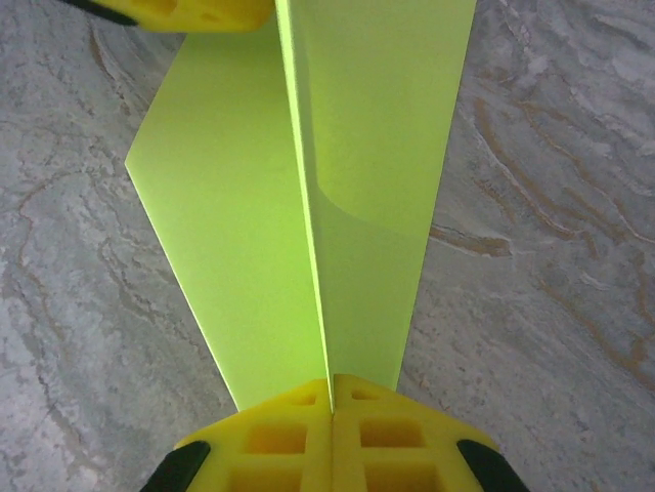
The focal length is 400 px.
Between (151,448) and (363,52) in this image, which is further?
(363,52)

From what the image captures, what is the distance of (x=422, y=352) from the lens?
0.349ft

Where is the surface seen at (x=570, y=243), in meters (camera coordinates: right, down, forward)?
(0.071, -0.001, 0.117)

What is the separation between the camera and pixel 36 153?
0.403 feet

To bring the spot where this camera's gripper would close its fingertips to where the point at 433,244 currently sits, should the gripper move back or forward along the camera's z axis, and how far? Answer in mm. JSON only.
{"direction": "forward", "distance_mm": 22}

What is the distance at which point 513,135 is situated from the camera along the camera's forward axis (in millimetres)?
128

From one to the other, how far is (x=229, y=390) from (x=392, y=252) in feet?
0.19

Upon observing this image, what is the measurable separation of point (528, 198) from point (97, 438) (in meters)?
0.14

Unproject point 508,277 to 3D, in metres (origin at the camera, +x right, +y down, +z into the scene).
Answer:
(0.051, 0.009, 0.113)

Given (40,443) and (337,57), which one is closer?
(40,443)

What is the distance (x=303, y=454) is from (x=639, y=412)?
9.5 centimetres

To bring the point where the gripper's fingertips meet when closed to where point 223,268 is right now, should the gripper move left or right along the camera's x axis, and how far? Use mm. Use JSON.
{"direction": "left", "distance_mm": 30}

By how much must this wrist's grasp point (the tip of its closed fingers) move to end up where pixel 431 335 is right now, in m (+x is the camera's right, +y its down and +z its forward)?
(0.027, -0.011, 0.014)

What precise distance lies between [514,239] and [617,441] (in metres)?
0.06

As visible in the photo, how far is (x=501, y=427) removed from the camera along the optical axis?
0.331ft

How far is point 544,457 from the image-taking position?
9.9 centimetres

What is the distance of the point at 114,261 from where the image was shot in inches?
4.43

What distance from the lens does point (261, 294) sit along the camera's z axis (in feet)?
0.35

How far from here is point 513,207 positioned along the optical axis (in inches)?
4.72

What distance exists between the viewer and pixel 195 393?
4.02 inches

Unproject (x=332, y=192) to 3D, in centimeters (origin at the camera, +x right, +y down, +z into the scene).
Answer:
(0.1, -1.6, 11.5)

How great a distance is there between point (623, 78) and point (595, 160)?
3.6 cm

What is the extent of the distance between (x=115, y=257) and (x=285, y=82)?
0.240 ft

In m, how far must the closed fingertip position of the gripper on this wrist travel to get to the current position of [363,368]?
0.01
